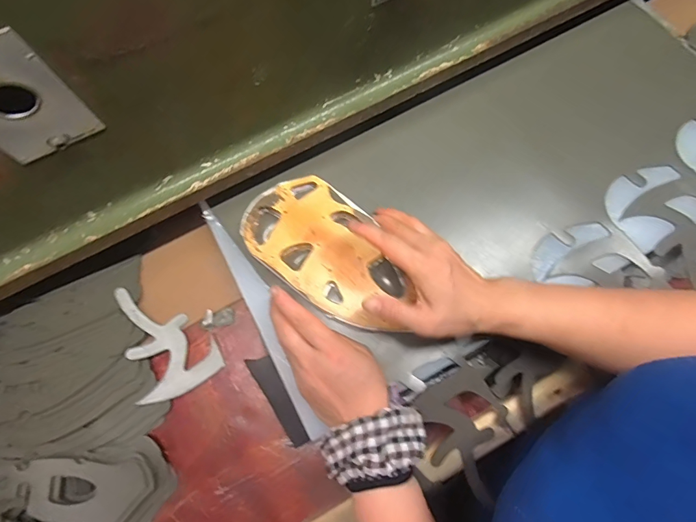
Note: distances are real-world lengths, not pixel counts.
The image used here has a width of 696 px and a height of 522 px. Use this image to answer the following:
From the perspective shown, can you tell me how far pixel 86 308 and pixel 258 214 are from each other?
0.205 metres

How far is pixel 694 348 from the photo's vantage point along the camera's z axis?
309mm

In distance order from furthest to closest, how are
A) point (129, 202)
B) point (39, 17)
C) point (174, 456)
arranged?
point (174, 456) → point (129, 202) → point (39, 17)

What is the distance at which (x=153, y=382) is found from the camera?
43.0 centimetres

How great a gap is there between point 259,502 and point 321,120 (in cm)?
39.0

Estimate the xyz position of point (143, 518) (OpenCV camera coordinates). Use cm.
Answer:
(-20.1, 25.3, 40.4)

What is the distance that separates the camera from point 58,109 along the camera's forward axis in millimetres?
266

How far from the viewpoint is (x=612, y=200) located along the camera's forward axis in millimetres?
446

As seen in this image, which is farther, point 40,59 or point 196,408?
point 196,408

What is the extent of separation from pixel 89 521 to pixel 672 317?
538 millimetres

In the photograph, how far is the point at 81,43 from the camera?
23.8 cm

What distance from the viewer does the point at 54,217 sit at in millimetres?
360

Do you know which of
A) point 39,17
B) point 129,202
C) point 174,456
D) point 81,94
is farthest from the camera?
point 174,456

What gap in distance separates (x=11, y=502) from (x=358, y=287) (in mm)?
378

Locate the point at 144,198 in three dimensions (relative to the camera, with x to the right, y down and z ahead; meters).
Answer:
(-0.192, -0.058, 0.388)

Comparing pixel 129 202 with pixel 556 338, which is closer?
pixel 556 338

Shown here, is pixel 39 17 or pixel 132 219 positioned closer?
pixel 39 17

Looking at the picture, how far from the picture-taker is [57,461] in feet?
1.270

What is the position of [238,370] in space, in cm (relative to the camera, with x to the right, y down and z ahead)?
(-11.9, 11.9, 44.8)

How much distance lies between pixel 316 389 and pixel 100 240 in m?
0.242

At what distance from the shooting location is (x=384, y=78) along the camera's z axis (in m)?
0.413

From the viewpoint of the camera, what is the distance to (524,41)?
45.5 centimetres

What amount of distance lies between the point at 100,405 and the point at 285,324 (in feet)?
0.694
